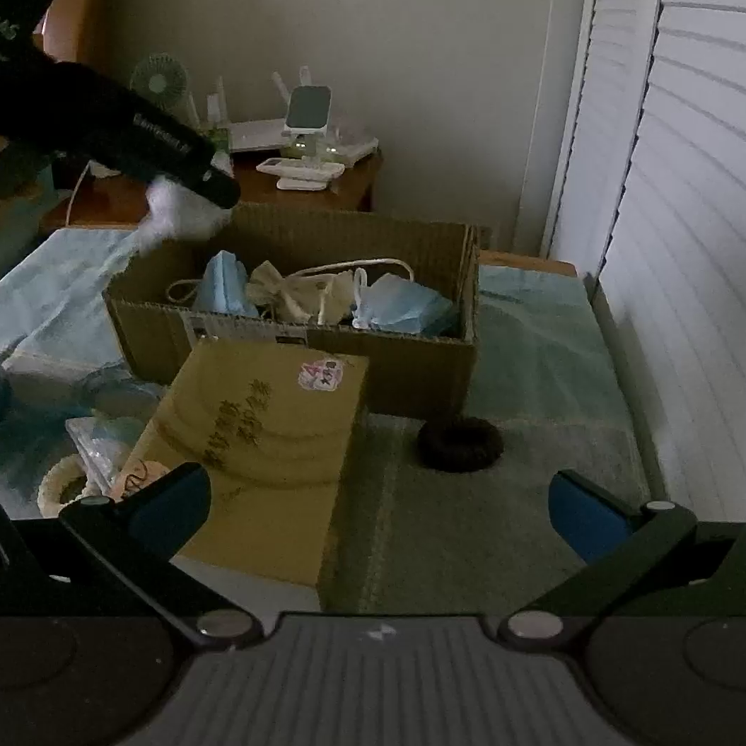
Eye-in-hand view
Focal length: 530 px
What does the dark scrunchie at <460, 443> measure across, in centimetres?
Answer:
approximately 4.7 cm
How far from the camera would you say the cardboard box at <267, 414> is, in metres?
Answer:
approximately 0.229 m
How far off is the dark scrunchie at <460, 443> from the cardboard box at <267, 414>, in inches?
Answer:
approximately 4.3 in
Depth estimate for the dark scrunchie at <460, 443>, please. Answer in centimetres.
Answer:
approximately 28.1 cm
